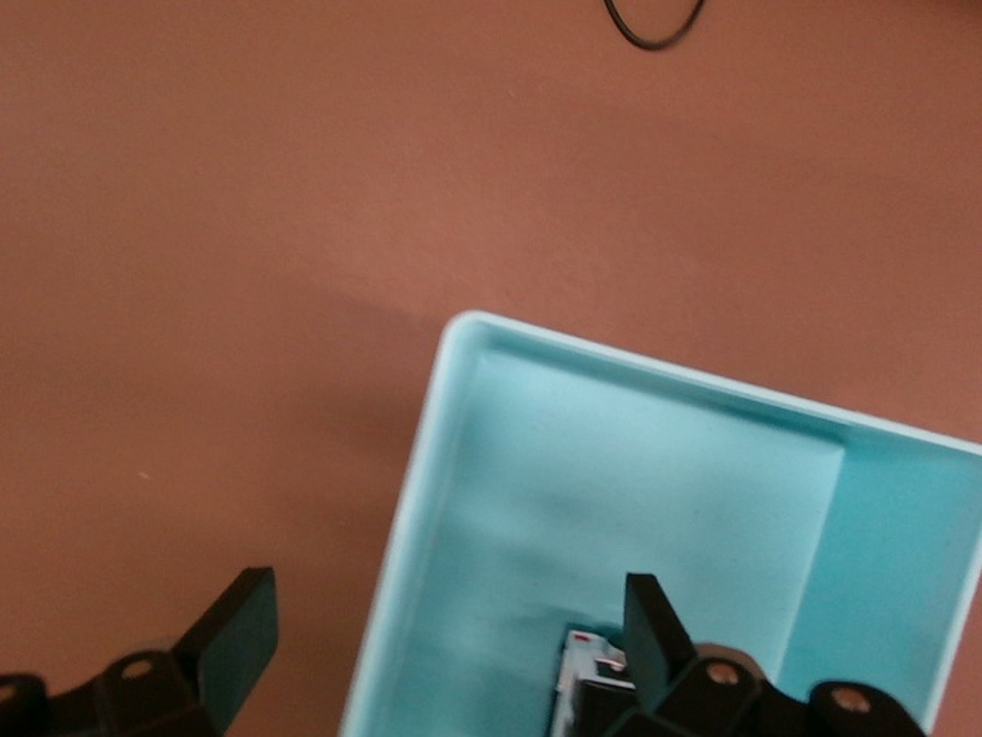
* **remaining end effector advance to the blue bin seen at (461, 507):** 7.3 inches
